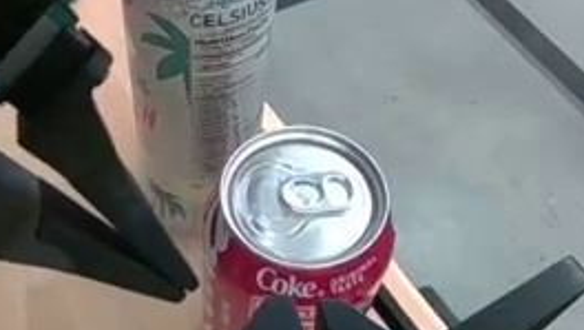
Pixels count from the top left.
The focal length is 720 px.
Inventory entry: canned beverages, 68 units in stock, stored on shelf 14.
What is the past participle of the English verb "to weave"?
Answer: The past participle of "to weave" is "woven".
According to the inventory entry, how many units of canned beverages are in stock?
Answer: 68 units
Looking at this photo, is the spot at pixel (264, 167) or the spot at pixel (40, 85) farther from where the picture was taken?
Answer: The spot at pixel (264, 167).
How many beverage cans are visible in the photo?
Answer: There are two beverage cans visible in the photo.
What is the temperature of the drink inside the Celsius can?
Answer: The temperature of the drink cannot be determined from the photo.
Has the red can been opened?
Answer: No, the top of the red can is still sealed.
